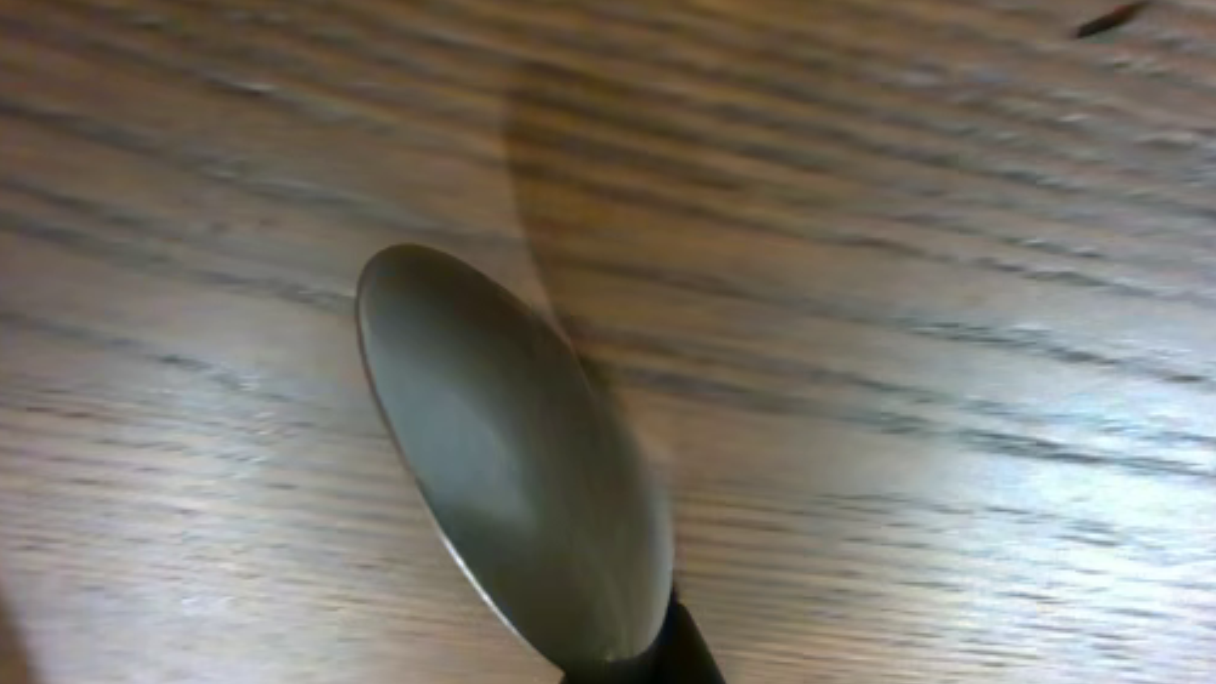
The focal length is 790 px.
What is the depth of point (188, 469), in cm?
8.4
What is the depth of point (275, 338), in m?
0.076
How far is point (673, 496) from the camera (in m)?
0.086
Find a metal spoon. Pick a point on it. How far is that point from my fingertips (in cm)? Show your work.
Where the fingertips would meet: at (642, 644), depth ≈ 9.5 cm
Metal spoon: at (547, 508), depth ≈ 8.0 cm
Forward = object depth - fingertip depth = 8.0 - 9.5 = -1.5 cm
Right of the fingertips ≈ -1.0 cm
Down from the fingertips ≈ -1.9 cm
Total distance = √(forward² + right² + down²) = √((-1.5)² + (-1.0)² + (-1.9)²) = 2.6 cm
